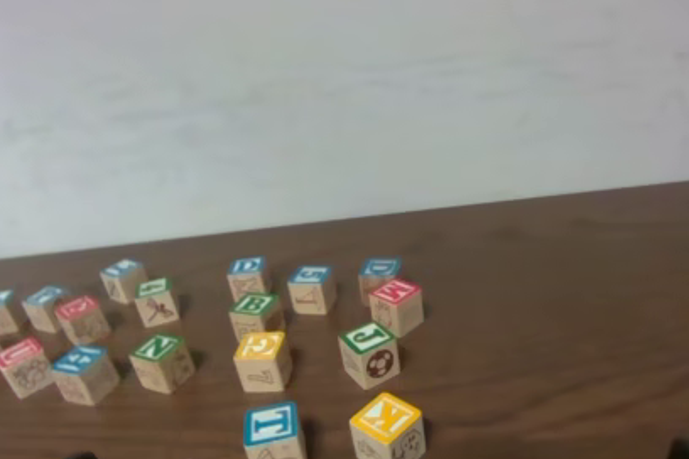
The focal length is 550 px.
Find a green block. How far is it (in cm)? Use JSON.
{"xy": [368, 336], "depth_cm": 36.8}
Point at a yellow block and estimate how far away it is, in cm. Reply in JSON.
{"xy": [387, 414], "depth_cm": 30.4}
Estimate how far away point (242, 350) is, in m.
0.376
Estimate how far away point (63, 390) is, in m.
0.391
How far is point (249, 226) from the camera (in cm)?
63.3
